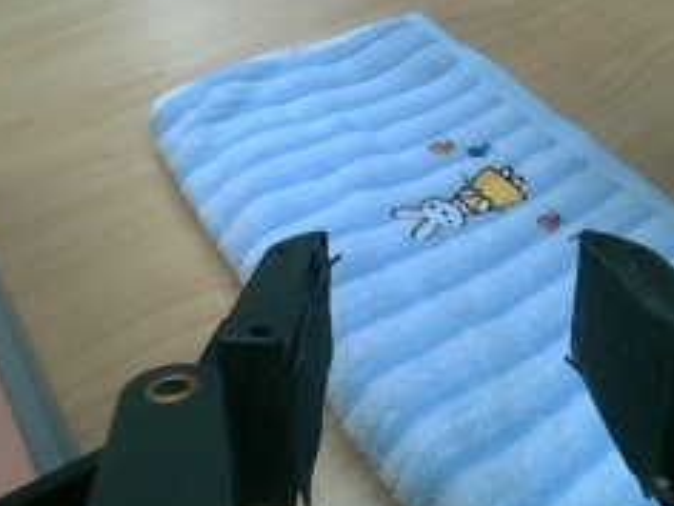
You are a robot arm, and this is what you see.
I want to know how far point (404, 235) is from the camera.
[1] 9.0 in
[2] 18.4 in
1
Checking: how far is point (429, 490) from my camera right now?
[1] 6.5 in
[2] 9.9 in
1
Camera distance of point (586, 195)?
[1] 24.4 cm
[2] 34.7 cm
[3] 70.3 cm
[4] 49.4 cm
1
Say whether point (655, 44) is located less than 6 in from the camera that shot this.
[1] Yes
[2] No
2
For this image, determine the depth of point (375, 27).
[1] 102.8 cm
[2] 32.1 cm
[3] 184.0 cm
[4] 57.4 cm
2
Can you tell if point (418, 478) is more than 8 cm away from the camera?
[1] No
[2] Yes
2
